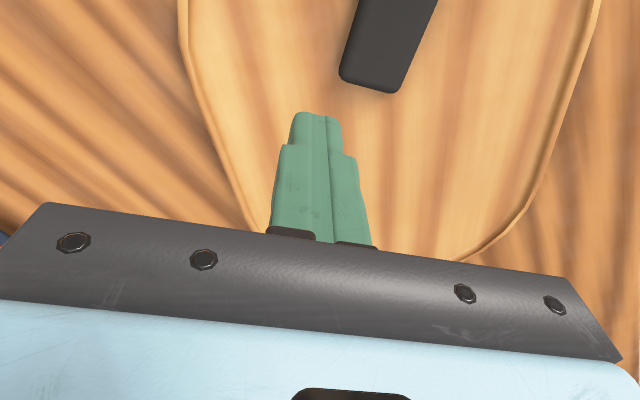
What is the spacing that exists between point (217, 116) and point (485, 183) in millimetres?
262

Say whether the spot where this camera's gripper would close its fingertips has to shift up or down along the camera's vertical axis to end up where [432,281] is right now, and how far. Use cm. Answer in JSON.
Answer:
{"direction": "down", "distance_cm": 4.5}

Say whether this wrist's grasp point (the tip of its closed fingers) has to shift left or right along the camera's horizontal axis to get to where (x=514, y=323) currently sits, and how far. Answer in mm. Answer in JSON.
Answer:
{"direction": "right", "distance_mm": 40}

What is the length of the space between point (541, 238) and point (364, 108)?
0.285 m

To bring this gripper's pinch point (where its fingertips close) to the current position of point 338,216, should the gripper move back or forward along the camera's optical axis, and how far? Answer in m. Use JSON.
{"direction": "back", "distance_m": 0.055}

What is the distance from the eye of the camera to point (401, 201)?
1.151ft

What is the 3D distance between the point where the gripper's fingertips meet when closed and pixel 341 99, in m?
0.140

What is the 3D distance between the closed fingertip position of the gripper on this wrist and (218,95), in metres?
0.157

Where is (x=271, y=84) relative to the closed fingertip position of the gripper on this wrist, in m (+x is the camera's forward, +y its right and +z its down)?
(0.118, -0.035, -0.062)

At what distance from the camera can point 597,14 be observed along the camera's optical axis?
0.235 m

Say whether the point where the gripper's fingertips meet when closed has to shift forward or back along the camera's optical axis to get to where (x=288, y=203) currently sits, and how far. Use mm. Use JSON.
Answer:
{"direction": "back", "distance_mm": 55}

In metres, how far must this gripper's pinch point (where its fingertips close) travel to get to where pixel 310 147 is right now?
0.032

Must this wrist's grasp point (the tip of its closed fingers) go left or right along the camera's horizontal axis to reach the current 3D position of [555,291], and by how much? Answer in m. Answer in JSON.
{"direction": "right", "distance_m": 0.055}

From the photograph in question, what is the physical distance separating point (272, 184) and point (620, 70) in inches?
12.18

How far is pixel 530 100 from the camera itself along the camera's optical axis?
28.1cm

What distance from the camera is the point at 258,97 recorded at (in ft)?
0.903

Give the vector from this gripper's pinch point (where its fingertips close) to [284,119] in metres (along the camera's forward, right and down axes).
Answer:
(0.138, -0.027, -0.039)

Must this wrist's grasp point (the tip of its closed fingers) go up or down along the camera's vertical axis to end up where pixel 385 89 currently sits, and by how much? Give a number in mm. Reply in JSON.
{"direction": "up", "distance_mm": 54}

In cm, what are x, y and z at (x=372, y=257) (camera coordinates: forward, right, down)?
(6.9, 1.1, 1.2)

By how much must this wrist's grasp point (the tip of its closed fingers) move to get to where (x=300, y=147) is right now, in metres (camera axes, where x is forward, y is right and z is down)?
(-0.032, -0.004, 0.011)
